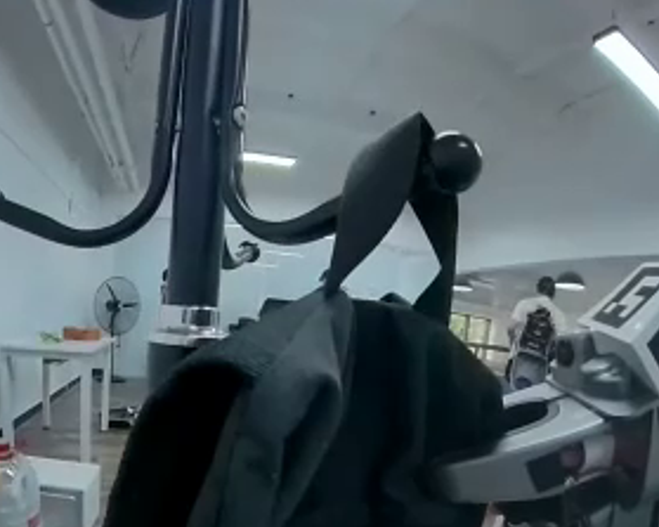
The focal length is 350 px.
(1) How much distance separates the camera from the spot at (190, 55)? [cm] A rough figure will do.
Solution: 21 cm.
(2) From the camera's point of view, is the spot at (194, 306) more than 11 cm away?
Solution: Yes.
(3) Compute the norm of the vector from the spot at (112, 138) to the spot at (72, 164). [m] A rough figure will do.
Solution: 0.52 m.
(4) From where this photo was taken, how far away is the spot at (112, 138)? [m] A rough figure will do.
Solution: 3.09 m.
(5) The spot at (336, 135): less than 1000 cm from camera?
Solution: Yes.
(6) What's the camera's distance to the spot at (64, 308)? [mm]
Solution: 2817 mm.
